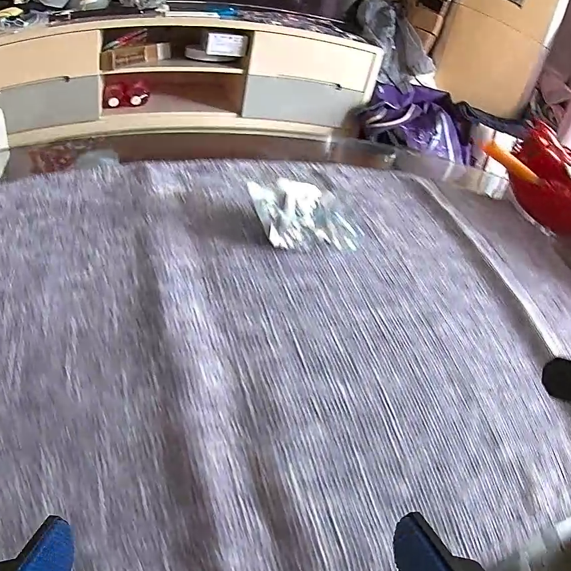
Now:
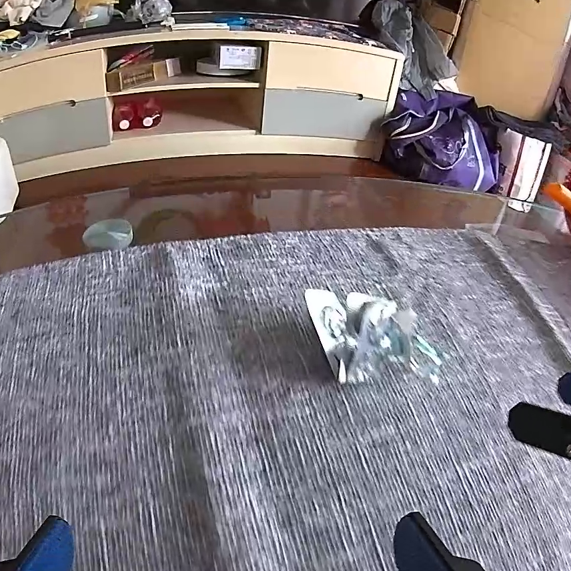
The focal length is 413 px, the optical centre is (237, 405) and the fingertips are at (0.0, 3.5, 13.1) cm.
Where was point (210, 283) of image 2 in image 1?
[177, 187]
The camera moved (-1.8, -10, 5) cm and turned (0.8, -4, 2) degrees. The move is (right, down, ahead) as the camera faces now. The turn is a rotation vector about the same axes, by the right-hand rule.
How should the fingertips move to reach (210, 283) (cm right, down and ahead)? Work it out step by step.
Match in image 1: (177, 187)
Lens distortion: too large to triangulate
Depth ~ 27.9 cm
Right of the camera ~ -1.9 cm
Down from the camera ~ -8.5 cm
Offset = (right, down, depth) - fingertips = (-1.9, -8.5, 27.9) - (0.0, 3.5, 13.1) = (-1.9, -12.0, 14.8) cm
Would closing now pinch that exact spot? no
